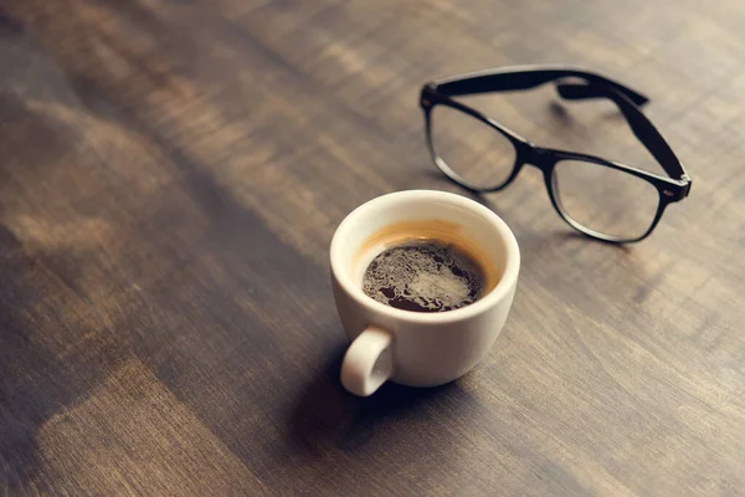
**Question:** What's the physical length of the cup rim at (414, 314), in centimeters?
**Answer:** 7.3

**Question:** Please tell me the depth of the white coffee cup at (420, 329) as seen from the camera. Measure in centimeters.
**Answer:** 46.5

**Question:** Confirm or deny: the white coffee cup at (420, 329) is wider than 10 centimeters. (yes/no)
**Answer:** no

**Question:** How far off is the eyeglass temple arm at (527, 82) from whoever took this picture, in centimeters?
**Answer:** 63.3

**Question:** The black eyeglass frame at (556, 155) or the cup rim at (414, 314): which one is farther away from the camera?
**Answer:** black eyeglass frame

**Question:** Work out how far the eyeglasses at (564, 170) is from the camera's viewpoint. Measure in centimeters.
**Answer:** 59.7

